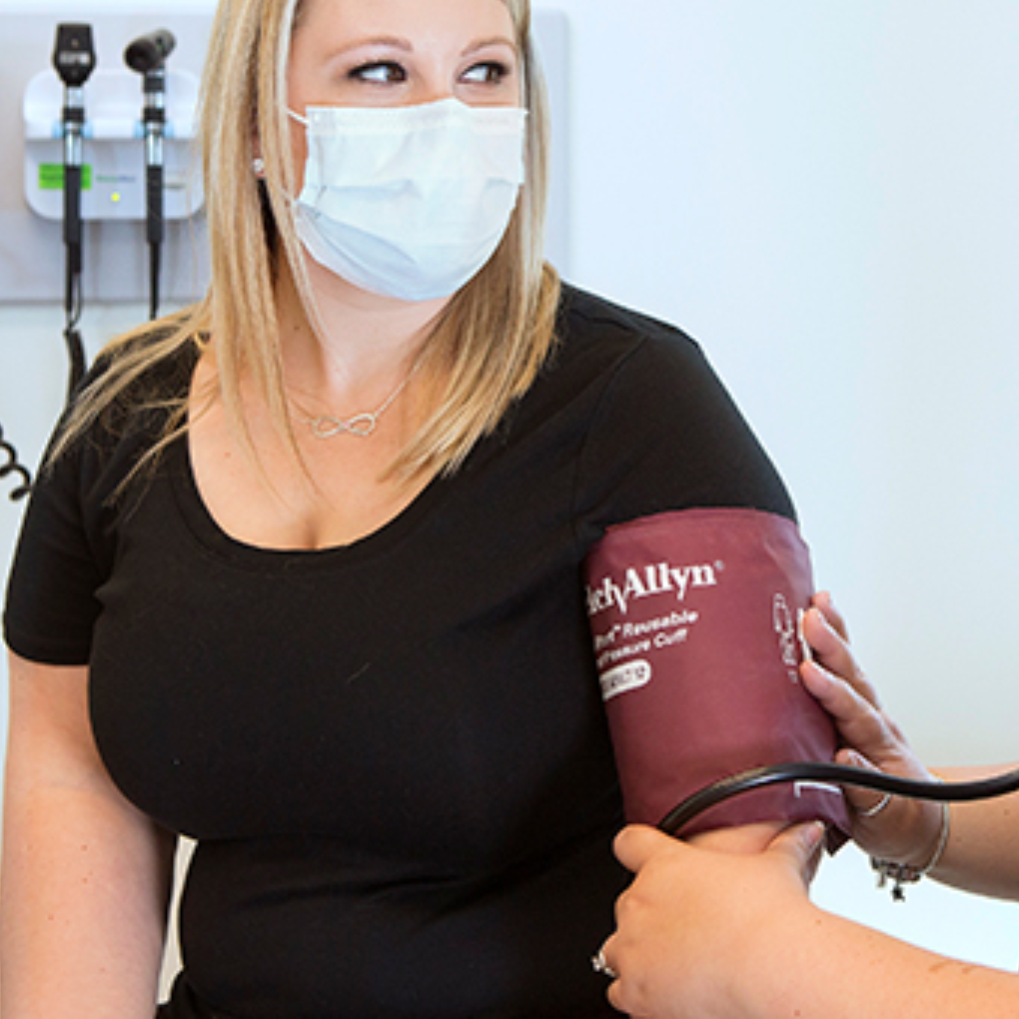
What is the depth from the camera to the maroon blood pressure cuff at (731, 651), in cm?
111.0
